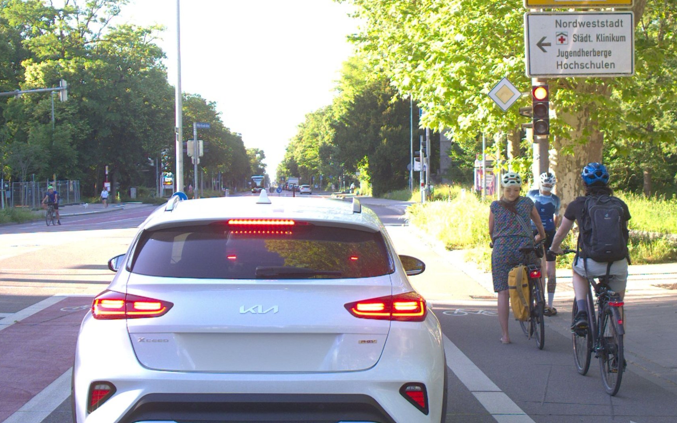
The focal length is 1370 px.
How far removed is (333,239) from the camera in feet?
21.4

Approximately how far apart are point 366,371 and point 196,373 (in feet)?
2.48

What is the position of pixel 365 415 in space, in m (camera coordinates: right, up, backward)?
(0.12, -0.90, -6.05)

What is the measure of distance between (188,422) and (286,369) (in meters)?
0.53

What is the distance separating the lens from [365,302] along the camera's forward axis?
245 inches

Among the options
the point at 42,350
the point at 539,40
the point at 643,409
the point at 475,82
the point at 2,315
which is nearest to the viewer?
the point at 643,409

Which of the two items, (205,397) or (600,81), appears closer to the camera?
(205,397)

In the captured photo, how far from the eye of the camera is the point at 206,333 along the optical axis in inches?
241

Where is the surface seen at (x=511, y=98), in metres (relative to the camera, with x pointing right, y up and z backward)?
(2.82, 1.83, -22.42)

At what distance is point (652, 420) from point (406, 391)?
3.89m

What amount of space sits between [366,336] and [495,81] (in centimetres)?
1869

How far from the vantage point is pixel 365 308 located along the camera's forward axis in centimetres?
623

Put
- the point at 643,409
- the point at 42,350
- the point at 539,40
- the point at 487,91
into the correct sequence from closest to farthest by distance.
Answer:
1. the point at 643,409
2. the point at 42,350
3. the point at 539,40
4. the point at 487,91

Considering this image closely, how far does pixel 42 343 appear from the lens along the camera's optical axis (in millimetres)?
13509

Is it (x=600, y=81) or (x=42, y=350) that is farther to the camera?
(x=600, y=81)

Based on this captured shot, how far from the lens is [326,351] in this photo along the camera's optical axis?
19.8ft

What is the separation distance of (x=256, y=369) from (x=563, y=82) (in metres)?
20.3

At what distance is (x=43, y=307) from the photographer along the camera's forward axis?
57.2 ft

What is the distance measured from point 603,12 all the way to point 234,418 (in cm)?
1737

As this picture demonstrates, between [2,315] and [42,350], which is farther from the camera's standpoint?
[2,315]

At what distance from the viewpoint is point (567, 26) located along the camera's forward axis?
22182 mm

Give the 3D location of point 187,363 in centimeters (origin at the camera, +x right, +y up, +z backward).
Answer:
(-67, -67, -612)

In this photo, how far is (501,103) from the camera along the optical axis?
22993 millimetres
